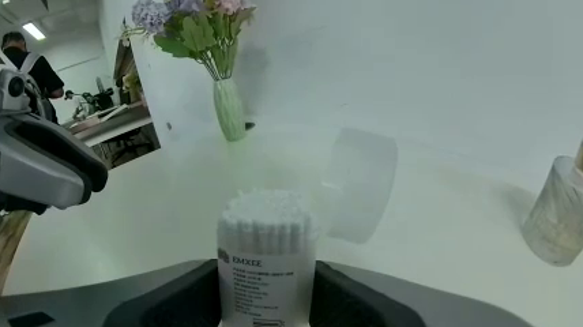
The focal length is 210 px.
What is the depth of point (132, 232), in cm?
23.2
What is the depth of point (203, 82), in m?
0.772
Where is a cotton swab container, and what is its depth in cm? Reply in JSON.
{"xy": [266, 269], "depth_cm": 7.4}
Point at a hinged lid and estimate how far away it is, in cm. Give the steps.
Position in the image: (361, 179)
Endpoints: (323, 176), (390, 195)
Size in pixels = sqrt((390 - 323)^2 + (195 - 176)^2) = 70 px
Real size ≈ 8.6 cm
Distance = focal length * real size / size in pixels = 210 * 8.6 / 70 = 25.8 cm
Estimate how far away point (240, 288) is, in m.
0.077
